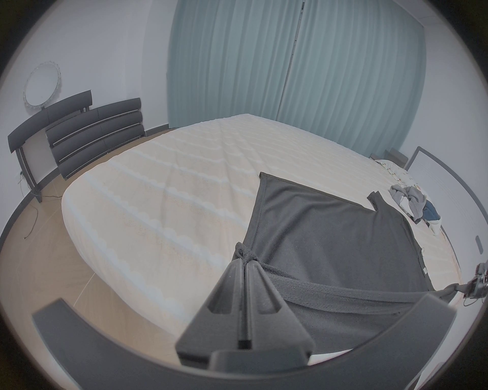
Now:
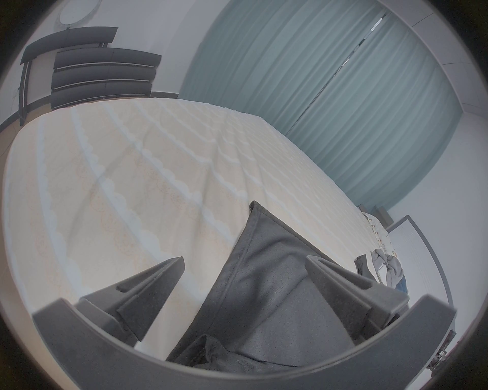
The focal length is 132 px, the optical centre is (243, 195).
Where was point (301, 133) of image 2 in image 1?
[289, 111]
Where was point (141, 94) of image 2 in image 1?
[138, 136]
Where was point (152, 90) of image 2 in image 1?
[145, 129]
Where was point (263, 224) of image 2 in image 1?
[271, 182]
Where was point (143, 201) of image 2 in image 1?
[196, 190]
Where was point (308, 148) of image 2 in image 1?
[301, 121]
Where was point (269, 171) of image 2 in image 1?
[267, 152]
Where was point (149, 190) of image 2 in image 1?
[197, 185]
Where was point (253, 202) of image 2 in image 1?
[260, 172]
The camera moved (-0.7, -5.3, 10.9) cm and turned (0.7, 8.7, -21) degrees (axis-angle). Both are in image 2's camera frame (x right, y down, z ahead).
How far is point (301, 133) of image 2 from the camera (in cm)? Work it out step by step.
Same point in image 1: (289, 111)
Lens distortion: too large to triangulate
Estimated depth: about 124.7 cm
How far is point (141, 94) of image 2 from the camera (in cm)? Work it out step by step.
Same point in image 1: (138, 136)
Lens distortion: too large to triangulate
Estimated depth: about 107.8 cm
